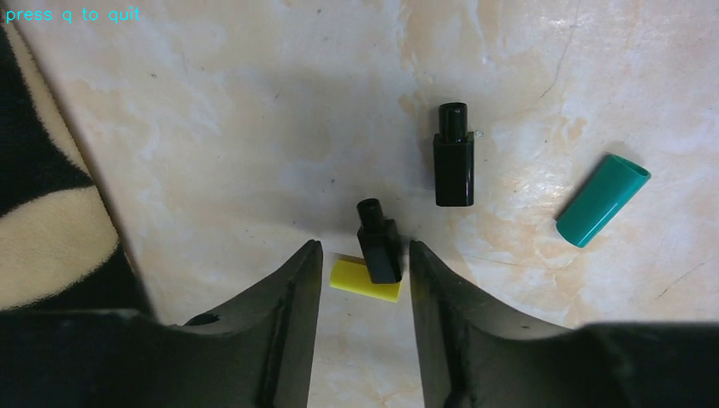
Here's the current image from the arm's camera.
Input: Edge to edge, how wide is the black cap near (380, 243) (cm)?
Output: Roughly 1.6 cm
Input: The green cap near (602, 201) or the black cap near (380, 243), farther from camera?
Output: The black cap
